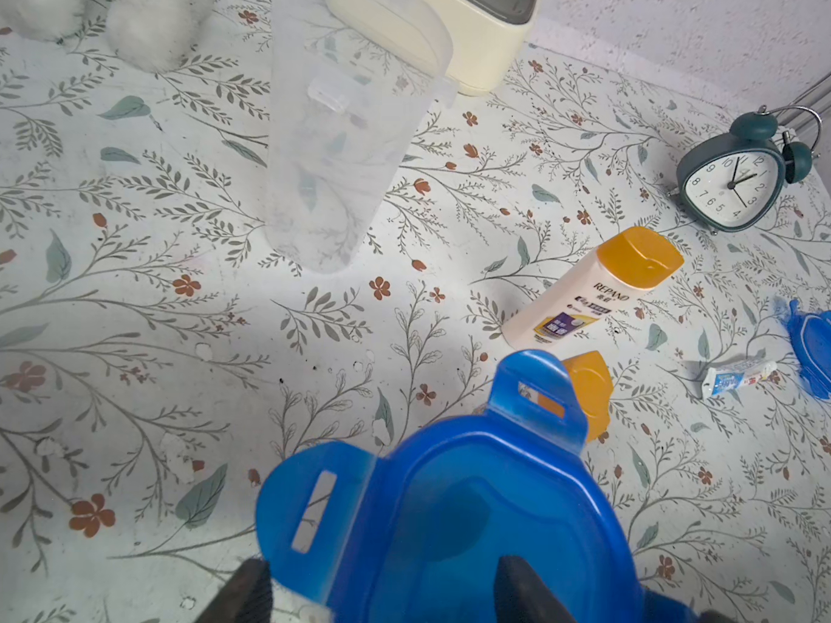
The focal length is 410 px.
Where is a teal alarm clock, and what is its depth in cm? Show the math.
Location: (734, 172)
Edge pixels: (727, 133), (780, 191)
Apparent span = sqrt((780 - 727)**2 + (191 - 133)**2) = 79 px
Real span ~ 7.3 cm
Distance = focal length * real span / apparent span = 410 * 7.3 / 79 = 37.9 cm
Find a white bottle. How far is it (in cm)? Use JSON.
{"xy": [625, 268], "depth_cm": 22.1}
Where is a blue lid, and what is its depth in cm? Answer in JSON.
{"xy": [819, 343], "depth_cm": 43.5}
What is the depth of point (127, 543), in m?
0.197
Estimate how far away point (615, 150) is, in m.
0.446
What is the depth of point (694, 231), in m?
0.441
